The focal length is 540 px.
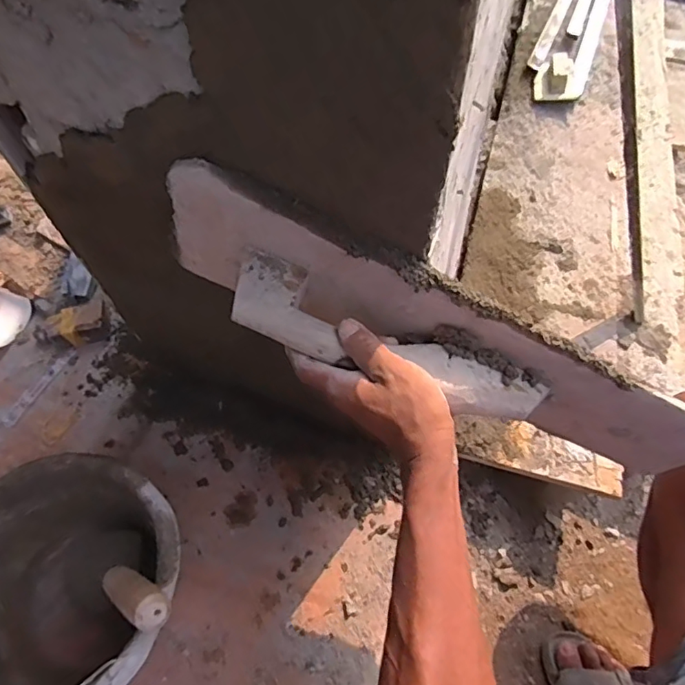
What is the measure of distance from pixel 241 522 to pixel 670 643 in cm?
47.7

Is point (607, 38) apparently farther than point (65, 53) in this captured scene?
Yes

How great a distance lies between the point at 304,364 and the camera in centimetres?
41.4

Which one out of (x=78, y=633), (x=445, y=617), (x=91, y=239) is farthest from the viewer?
(x=78, y=633)

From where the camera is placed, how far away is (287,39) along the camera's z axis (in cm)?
28.5

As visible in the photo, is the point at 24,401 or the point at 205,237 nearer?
the point at 205,237

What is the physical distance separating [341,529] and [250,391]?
216mm

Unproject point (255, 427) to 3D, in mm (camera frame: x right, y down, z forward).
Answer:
(-118, 116, 735)

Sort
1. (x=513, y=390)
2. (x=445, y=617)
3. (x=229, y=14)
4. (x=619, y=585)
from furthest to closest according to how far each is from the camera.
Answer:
(x=619, y=585)
(x=513, y=390)
(x=445, y=617)
(x=229, y=14)

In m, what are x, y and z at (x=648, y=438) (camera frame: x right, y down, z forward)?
(0.250, 0.079, 0.437)

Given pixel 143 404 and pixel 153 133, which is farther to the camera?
pixel 143 404

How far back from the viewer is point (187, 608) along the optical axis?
64.0 cm

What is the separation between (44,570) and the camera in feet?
2.099

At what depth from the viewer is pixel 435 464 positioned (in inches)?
14.89

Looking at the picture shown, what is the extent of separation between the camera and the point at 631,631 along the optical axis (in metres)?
0.687

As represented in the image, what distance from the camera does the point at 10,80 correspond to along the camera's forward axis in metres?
0.410

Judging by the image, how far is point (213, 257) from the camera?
1.522 feet

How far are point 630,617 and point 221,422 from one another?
23.69 inches

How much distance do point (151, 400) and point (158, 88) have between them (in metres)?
0.500

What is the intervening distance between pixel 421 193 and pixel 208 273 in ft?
0.767

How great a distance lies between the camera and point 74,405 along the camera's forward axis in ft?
2.510

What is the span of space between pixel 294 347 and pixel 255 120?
0.533ft

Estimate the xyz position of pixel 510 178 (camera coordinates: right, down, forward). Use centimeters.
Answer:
(30.4, -29.5, 98.0)
